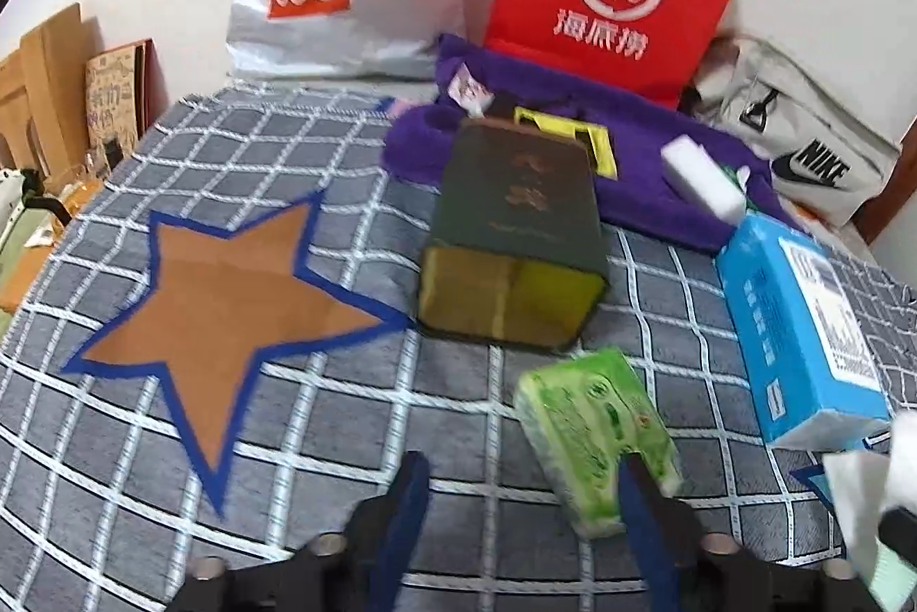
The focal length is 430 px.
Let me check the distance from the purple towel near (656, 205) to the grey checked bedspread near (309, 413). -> About 249 millimetres.
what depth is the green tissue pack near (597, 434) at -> About 172 millimetres.
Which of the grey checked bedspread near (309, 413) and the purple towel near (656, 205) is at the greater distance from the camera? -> The purple towel.
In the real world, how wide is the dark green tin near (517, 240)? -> About 76 millimetres.
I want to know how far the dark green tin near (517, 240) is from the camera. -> About 168 millimetres.
